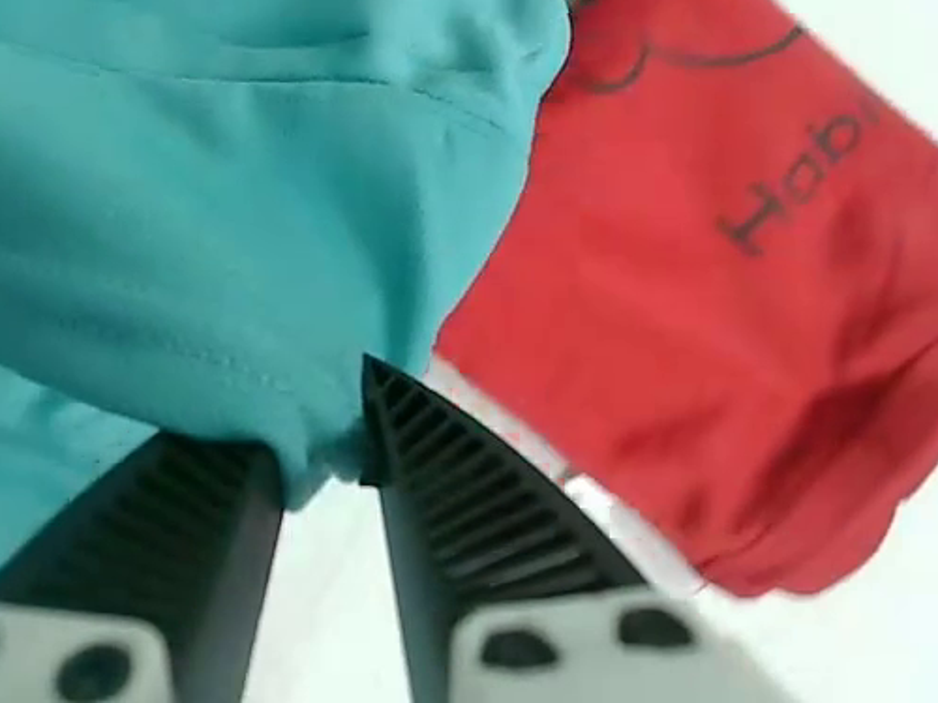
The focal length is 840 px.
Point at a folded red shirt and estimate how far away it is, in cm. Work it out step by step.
Position in the image: (747, 310)
Endpoints: (567, 462), (877, 93)
Size in the image = √((877 − 567)² + (462 − 93)²) = 482 px
True size ≈ 13.6 cm
Depth = focal length × true size / size in the image = 840 × 13.6 / 482 = 23.7 cm
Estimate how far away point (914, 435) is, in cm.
23.7
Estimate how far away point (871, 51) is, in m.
0.26
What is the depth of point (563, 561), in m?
0.09
